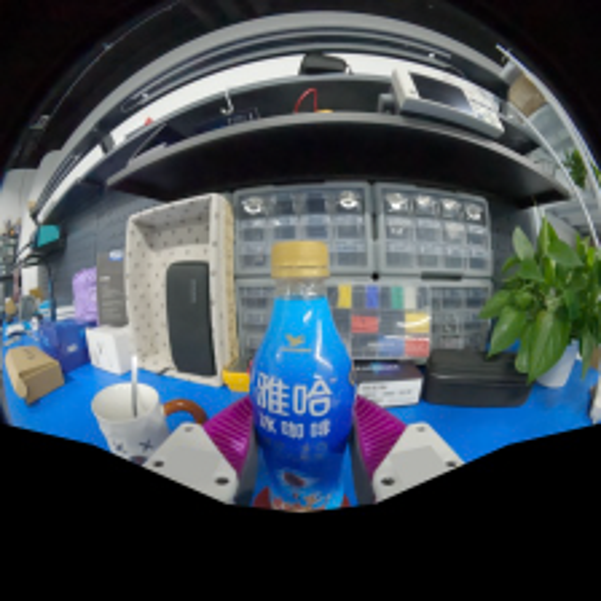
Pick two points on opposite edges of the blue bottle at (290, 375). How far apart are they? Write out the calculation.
Physical size ≈ 4.7 cm
Edge pixels: (250, 375), (352, 375)
Apparent size = 352 - 250 = 102 px
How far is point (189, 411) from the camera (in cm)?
19.9
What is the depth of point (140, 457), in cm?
13.1
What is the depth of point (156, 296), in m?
0.484
